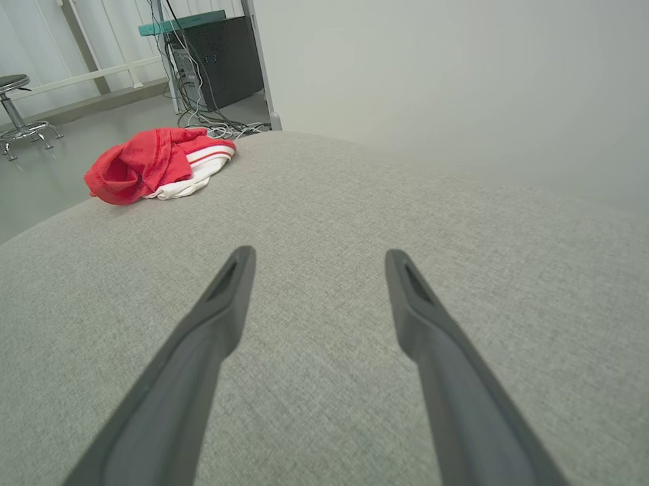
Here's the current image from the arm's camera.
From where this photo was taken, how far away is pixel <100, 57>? Roughly 225.2 centimetres from the viewpoint.
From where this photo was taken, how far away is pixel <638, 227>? Roughly 25.5 centimetres from the viewpoint.
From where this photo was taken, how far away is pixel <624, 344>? Roughly 16.8 centimetres from the viewpoint.
